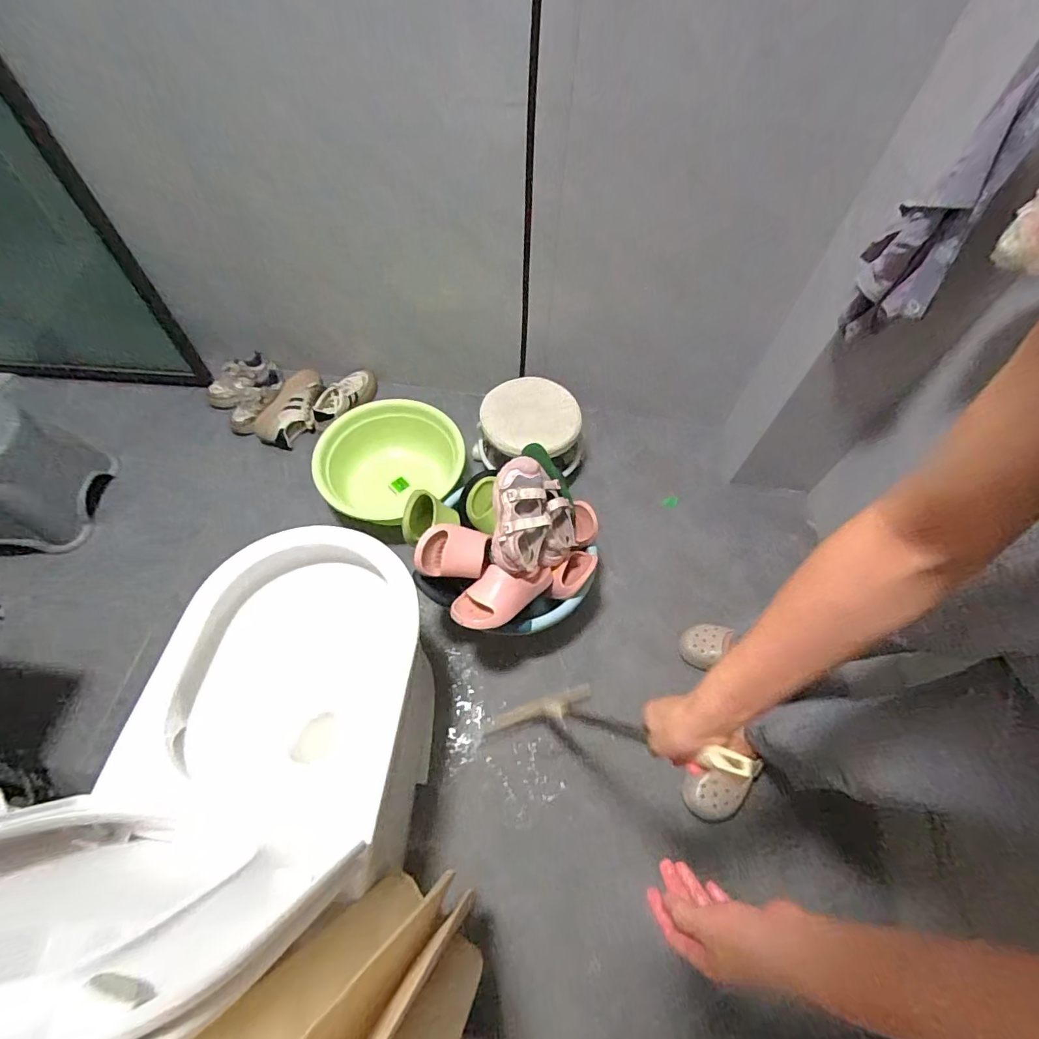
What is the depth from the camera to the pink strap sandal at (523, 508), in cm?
98.6
